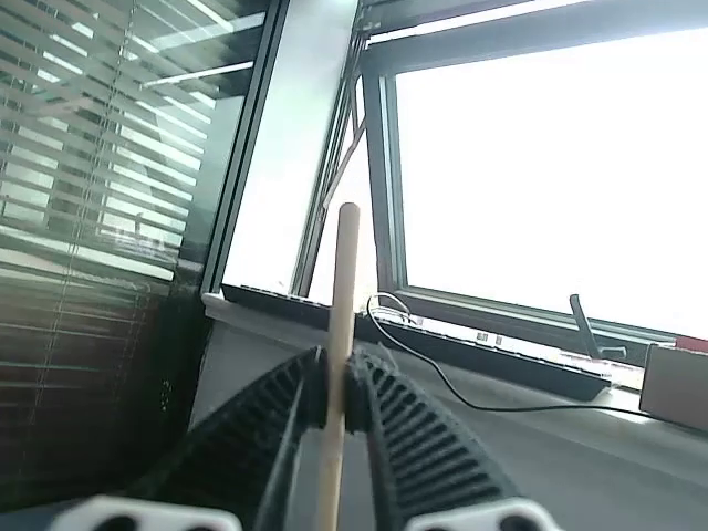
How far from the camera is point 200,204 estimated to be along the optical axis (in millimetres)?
701

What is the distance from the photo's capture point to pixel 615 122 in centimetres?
68.8

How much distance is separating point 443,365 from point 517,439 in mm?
85

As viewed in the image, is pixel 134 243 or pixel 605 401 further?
pixel 134 243

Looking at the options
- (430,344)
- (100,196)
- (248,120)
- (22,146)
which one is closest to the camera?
(430,344)

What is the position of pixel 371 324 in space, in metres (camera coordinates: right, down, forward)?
(0.004, 0.056, 0.477)

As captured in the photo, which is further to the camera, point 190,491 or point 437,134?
point 437,134

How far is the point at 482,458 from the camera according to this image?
0.089 meters

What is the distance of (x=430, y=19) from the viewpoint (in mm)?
799

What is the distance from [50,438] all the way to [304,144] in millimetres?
524

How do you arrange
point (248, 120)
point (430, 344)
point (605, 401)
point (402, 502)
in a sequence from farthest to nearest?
point (248, 120) > point (430, 344) > point (605, 401) > point (402, 502)

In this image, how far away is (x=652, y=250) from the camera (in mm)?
692

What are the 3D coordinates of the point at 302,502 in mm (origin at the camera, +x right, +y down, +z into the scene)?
(-70, 258, 546)

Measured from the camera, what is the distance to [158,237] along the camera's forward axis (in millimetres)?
666

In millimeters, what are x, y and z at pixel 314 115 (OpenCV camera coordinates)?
(-83, -242, 801)

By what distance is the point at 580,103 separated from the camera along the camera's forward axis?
0.712 metres

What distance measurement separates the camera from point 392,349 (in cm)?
46.8

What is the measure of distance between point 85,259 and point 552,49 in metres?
0.683

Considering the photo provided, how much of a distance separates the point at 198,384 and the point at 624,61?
72.6 cm

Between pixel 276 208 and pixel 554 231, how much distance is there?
430 mm

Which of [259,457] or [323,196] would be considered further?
[323,196]

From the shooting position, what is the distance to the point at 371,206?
915 mm

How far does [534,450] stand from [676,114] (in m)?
0.490
